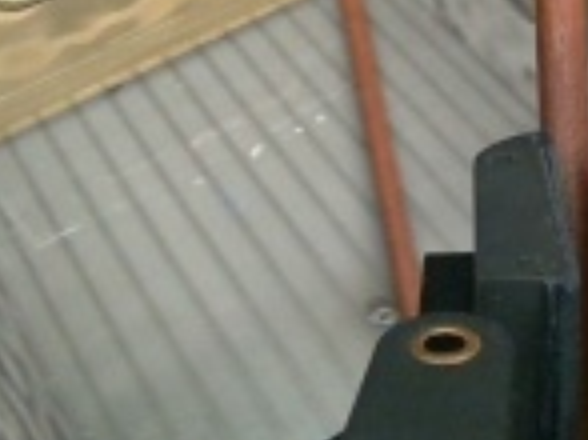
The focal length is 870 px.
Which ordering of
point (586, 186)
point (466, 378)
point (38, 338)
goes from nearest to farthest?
1. point (466, 378)
2. point (586, 186)
3. point (38, 338)

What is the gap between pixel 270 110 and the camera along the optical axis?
0.27 metres

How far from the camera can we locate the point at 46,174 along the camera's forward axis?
26.7cm

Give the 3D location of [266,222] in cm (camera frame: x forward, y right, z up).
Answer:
(24.7, -0.6, 0.0)

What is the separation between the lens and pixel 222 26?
0.29 m

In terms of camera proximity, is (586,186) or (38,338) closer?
(586,186)

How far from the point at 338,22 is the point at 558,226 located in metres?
0.21

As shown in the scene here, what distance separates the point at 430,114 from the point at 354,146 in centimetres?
2.5

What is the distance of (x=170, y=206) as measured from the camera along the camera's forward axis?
0.835 ft

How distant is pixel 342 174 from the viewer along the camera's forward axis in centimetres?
25.1

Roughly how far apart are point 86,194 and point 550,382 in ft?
0.66

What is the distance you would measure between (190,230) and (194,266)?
1.2 cm

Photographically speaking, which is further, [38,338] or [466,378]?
[38,338]

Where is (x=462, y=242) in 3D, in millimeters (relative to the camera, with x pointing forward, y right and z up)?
(233, 45, -6)

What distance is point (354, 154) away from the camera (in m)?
0.25

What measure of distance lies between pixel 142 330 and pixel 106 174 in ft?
0.17

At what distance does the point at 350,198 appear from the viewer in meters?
0.25

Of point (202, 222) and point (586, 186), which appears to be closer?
point (586, 186)

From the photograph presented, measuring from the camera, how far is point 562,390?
78 mm

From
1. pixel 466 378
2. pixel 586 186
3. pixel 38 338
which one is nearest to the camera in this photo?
pixel 466 378

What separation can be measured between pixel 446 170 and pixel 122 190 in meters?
0.09

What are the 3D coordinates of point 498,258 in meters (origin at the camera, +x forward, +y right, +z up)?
(0.080, 0.019, -0.004)

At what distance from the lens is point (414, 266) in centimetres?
22.6
